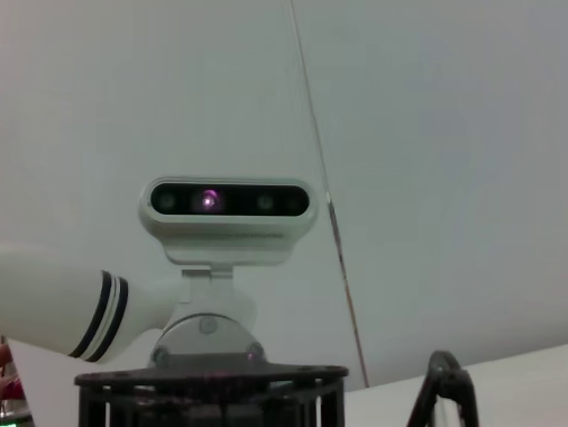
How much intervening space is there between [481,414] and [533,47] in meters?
0.394

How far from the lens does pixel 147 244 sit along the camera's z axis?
2.557 ft

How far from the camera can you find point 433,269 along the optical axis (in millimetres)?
796

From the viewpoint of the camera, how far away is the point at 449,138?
76.7 centimetres

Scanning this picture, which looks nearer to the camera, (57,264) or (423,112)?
(57,264)

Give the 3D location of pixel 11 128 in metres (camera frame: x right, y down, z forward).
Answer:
(-0.297, -0.093, 0.747)

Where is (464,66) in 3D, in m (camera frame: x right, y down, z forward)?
(0.199, -0.162, 0.752)

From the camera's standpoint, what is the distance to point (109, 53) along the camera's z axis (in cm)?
73.3

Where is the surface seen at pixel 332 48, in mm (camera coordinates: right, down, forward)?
(53, -180, 742)

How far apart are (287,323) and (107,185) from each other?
0.860 ft

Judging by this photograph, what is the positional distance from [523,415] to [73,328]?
439 millimetres

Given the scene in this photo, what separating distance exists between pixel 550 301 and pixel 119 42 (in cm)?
57.2

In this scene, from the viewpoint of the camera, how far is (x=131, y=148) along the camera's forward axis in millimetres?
755

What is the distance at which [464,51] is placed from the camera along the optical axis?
749 millimetres

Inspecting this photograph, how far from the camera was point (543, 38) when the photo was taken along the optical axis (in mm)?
748

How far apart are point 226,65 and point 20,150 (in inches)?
9.62

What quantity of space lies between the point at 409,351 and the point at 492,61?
0.347m

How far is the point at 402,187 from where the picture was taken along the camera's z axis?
30.56 inches

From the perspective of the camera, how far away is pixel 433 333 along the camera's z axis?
0.811 m

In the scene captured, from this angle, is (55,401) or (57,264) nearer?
(57,264)

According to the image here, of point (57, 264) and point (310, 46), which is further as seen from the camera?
point (310, 46)
